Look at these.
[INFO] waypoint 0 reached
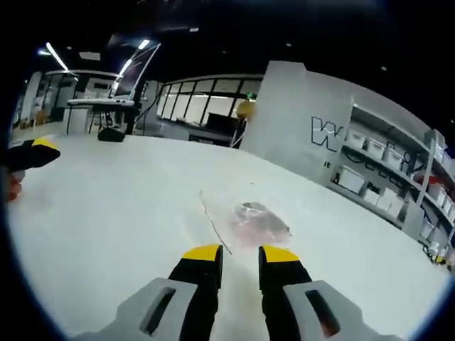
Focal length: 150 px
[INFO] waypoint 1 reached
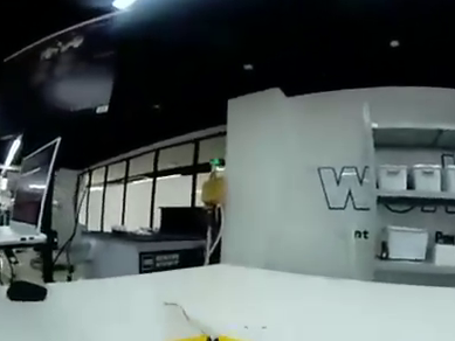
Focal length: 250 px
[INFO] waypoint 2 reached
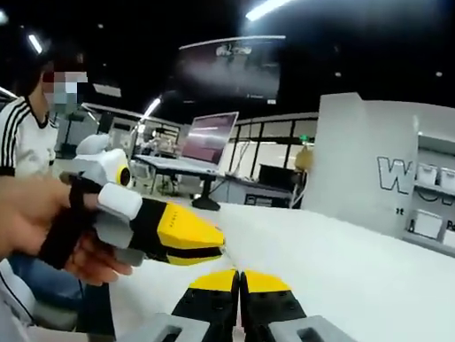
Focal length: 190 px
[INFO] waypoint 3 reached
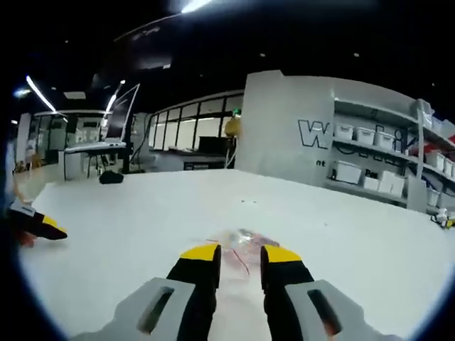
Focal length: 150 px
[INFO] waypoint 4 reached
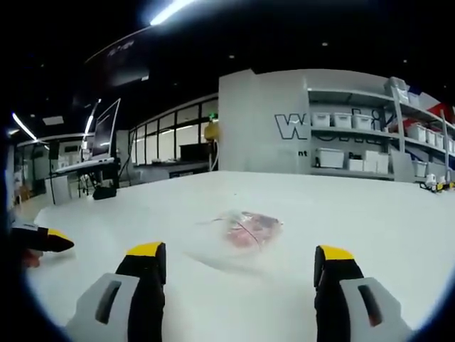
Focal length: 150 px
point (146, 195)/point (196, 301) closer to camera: point (196, 301)
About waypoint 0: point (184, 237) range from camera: 0.141 m
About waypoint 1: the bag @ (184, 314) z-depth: 0.418 m
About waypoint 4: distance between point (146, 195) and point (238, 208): 0.327 m
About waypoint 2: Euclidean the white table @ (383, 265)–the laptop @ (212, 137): 0.766 m
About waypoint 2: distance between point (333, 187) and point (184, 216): 2.897 m
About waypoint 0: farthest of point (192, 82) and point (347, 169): point (192, 82)
